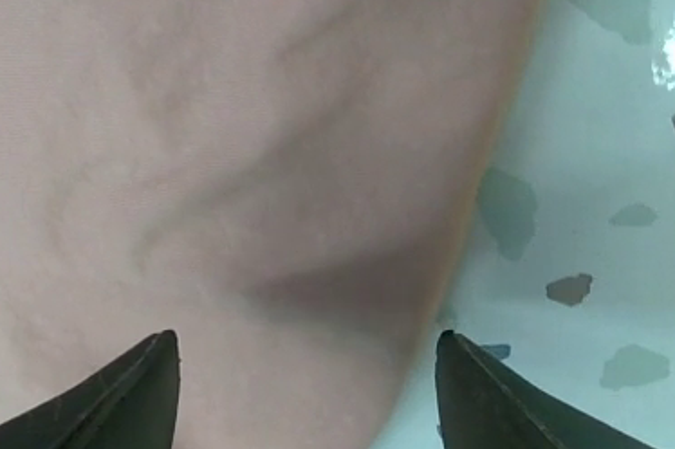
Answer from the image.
With respect to the fingers, the pink cloth near x=78, y=87 is located on the left.
The remaining forward travel before the fingers are even with the pink cloth near x=78, y=87 is 52 millimetres.
